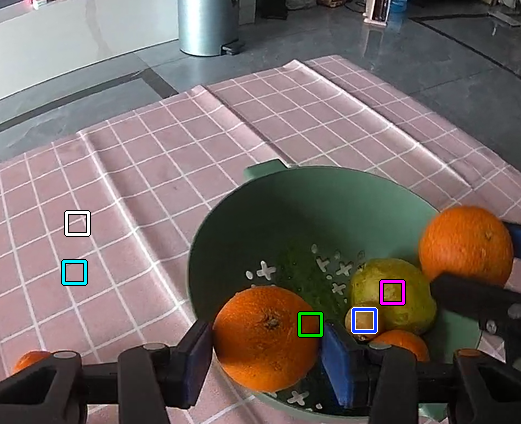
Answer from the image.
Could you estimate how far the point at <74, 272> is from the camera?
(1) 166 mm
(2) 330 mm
2
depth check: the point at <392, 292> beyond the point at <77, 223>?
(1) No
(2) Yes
1
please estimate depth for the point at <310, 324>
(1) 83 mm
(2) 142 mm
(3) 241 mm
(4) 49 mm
2
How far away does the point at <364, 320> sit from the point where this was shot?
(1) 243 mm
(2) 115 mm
1
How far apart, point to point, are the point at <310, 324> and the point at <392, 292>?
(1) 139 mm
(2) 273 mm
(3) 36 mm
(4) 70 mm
1
